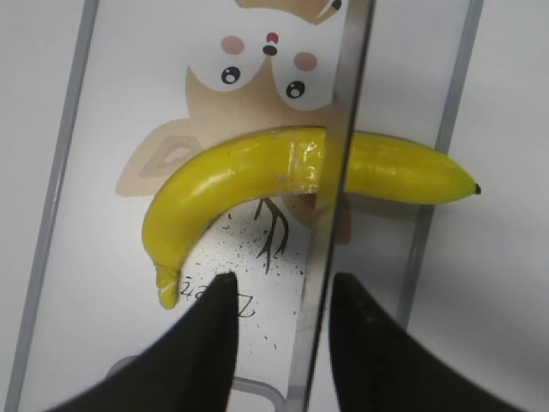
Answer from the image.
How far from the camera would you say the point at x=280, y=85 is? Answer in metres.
0.246
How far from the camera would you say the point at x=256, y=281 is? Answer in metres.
0.255
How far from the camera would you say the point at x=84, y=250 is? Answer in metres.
0.257
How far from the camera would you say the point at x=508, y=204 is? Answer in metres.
0.253
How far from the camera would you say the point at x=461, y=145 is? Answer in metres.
0.251
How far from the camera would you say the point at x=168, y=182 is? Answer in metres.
0.227
